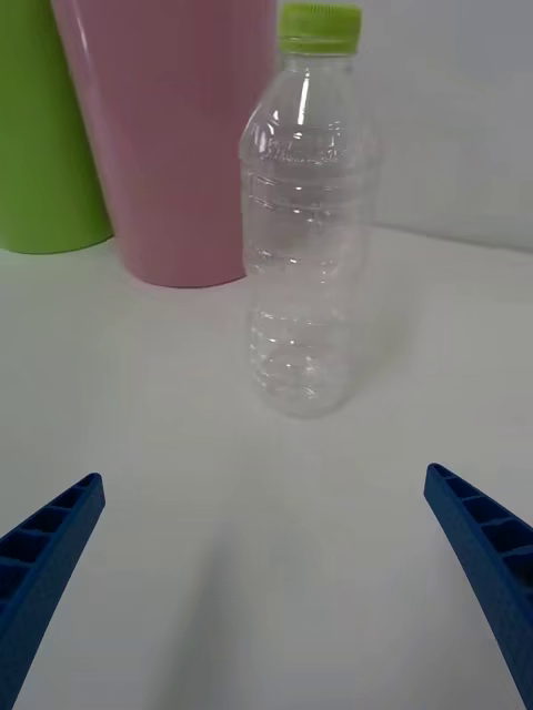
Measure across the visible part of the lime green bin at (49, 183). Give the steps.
True span ≈ 18.7 cm
Edges: (55, 27), (55, 251)
Span in the image = 251 - 27 = 224 px
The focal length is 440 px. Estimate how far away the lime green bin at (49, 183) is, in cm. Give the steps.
Depth = focal length * true span / span in the image = 440 * 18.7 / 224 = 36.7 cm
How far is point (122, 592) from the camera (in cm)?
19.9
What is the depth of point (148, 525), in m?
0.224
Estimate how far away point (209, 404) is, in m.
0.286
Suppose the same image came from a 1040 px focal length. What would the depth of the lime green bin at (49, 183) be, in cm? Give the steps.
Depth = focal length * true span / span in the image = 1040 * 18.7 / 224 = 86.8 cm
